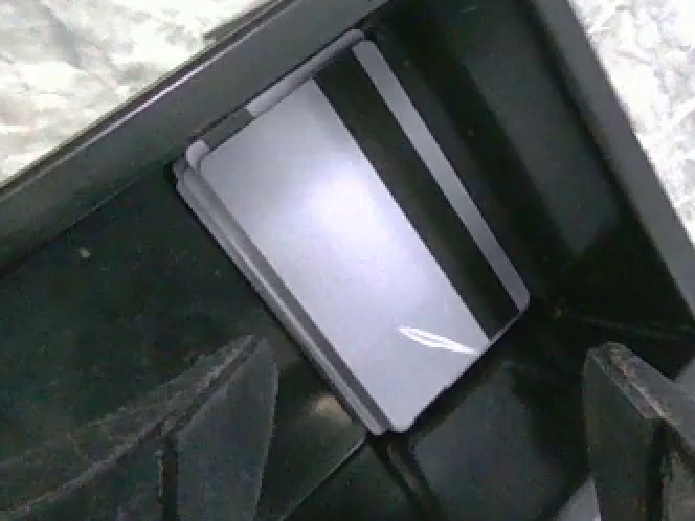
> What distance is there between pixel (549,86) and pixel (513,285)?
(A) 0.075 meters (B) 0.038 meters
A
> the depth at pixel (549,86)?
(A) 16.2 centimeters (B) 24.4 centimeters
A
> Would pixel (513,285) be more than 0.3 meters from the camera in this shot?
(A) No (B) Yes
A
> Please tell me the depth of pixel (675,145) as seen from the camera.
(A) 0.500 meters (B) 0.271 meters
B
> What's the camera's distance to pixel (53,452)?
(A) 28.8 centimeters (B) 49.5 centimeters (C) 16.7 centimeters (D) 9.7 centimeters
D
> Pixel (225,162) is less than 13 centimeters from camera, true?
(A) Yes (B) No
B
